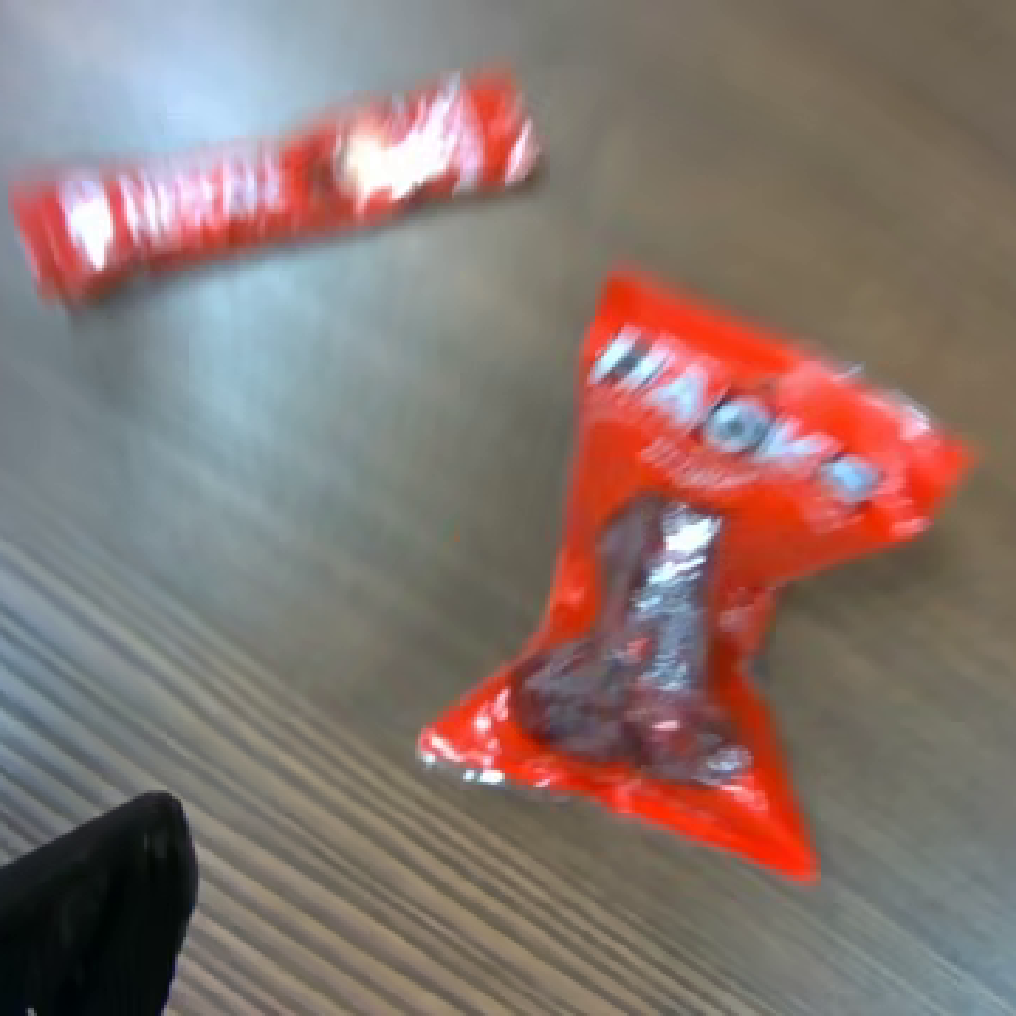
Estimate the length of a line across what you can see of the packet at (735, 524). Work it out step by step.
Real size ≈ 13.9 cm
Edge pixels: (617, 810), (806, 354)
Apparent size = √((806 - 617)² + (810 - 354)²) = 494 px
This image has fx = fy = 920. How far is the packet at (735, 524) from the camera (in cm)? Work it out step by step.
Depth = focal length · real size / apparent size = 920 · 13.9 / 494 = 25.9 cm
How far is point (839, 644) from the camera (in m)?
0.294
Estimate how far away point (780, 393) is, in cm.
25.2
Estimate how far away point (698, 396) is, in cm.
25.1
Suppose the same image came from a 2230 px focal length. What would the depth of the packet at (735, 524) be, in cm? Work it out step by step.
Depth = focal length · real size / apparent size = 2230 · 13.9 / 494 = 62.7 cm
